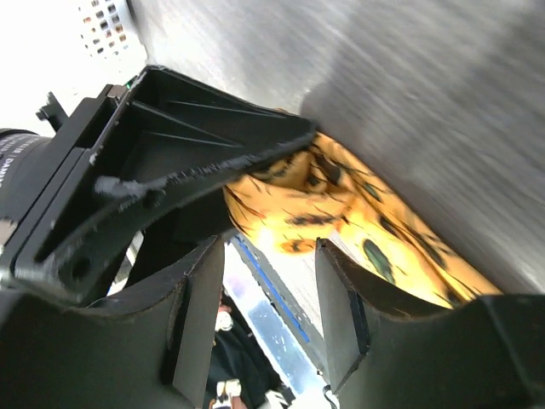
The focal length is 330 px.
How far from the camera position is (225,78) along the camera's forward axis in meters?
0.23

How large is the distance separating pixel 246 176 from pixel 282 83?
0.06 m

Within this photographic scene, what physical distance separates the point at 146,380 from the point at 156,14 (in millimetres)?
304

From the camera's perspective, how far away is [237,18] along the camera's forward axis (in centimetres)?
17.4

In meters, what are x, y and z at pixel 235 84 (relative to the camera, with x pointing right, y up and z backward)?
(-0.025, 0.077, -0.216)

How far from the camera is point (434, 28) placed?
90 millimetres

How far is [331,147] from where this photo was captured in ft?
0.50

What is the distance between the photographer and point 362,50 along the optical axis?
0.12m

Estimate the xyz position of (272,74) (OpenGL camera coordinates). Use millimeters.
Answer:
(-1, 67, -172)

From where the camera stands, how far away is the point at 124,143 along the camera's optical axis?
0.14 m

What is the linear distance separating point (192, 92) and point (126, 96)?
0.03 metres

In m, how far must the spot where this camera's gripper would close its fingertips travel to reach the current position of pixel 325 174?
0.04

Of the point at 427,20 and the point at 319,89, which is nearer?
the point at 427,20

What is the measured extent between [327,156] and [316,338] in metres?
0.26

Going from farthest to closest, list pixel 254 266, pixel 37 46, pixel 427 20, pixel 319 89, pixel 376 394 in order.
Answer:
pixel 254 266
pixel 37 46
pixel 319 89
pixel 427 20
pixel 376 394

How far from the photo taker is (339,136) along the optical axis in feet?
0.49

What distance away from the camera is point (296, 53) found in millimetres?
146

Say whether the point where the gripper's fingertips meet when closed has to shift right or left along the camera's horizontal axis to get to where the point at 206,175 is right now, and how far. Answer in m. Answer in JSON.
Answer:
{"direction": "left", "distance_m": 0.024}

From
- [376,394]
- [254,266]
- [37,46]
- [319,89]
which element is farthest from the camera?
[254,266]

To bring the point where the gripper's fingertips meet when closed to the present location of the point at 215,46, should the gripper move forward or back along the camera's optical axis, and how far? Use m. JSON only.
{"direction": "forward", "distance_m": 0.065}

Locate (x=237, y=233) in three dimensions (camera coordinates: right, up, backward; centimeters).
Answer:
(-2.0, -1.6, -18.3)

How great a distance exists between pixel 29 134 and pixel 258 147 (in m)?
0.11

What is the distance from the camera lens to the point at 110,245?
11.6 cm

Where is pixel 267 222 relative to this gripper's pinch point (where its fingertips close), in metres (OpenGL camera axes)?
(0.000, 0.010, 0.000)

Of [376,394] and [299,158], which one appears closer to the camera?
[376,394]

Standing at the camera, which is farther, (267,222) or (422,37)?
(267,222)

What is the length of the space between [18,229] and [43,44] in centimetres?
28.3
